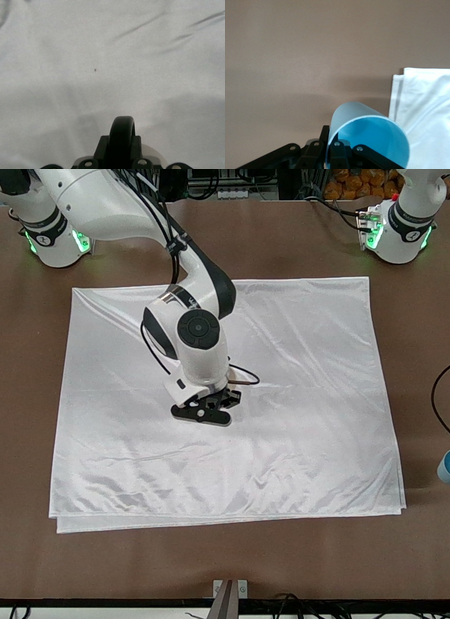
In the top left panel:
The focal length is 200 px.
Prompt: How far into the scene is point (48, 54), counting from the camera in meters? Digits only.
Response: 0.269

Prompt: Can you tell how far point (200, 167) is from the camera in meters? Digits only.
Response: 0.262

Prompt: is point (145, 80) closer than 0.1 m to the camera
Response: no

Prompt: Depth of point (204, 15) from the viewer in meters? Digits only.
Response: 0.236

